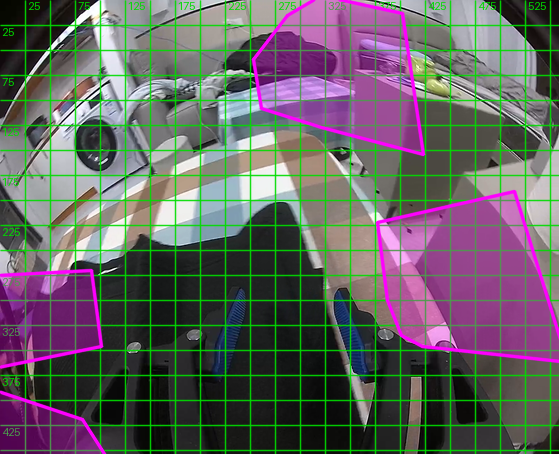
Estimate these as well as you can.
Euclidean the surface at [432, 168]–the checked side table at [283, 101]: 660 millimeters
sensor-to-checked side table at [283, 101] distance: 788 millimeters
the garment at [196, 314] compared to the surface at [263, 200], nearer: the garment at [196, 314]
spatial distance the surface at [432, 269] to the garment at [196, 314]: 325 millimeters
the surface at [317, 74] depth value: 1175 millimeters
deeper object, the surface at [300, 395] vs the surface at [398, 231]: the surface at [398, 231]
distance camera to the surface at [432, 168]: 531 millimeters
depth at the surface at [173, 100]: 1200 millimeters
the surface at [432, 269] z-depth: 275 millimeters
